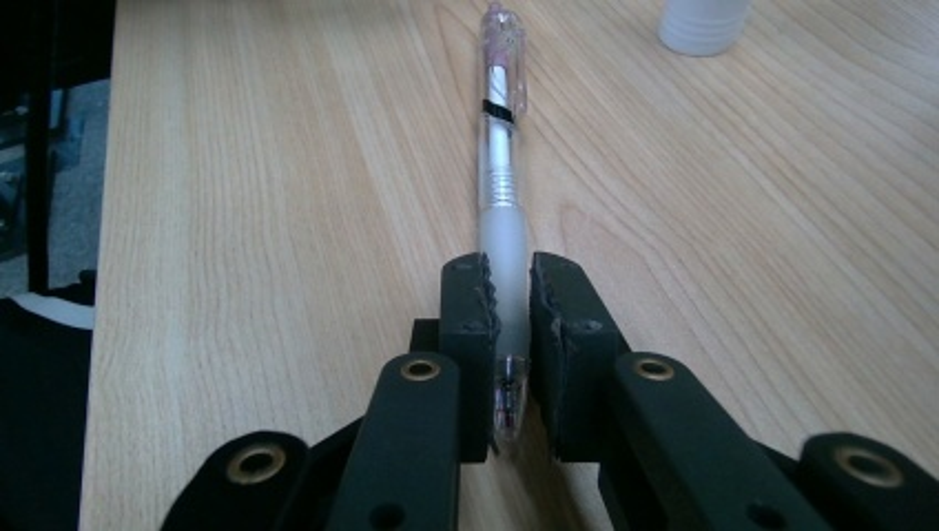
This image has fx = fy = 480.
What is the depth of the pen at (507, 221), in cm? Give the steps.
Real size ≈ 1.0 cm
Edge pixels: (479, 221), (523, 221)
Size in the image = 523 − 479 = 44 px
Depth = focal length × real size ÷ size in the image = 480 × 1.0 ÷ 44 = 10.9 cm
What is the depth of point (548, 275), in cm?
8.8
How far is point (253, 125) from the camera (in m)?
0.159
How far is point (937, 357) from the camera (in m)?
0.102
